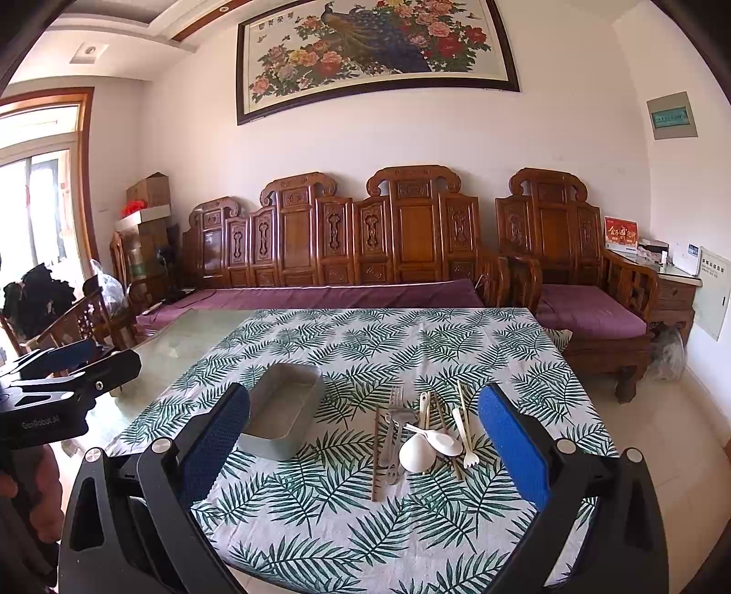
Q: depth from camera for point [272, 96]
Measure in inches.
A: It's about 54.9 in away.
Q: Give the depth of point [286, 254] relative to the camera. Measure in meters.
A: The camera is 1.681 m from point [286, 254].
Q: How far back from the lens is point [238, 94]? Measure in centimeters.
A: Roughly 141.3 cm from the viewpoint.
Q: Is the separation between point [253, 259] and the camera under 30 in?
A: no
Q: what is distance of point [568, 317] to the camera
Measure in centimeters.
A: Close to 89.1 cm.
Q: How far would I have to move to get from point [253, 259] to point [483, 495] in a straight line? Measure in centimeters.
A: Close to 179.5 cm.
